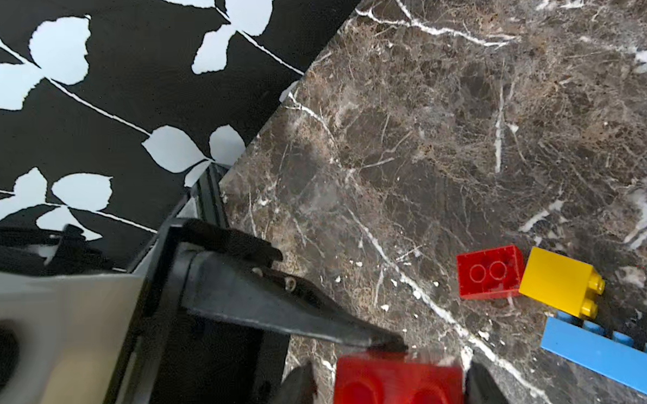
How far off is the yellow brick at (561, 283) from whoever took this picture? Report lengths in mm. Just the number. 220
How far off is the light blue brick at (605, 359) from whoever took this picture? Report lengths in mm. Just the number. 193
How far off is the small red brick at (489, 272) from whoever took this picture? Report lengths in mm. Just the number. 266
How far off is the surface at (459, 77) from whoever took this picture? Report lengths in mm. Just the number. 365
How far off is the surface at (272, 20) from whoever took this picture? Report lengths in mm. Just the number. 583
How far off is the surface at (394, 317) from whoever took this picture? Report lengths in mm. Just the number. 338
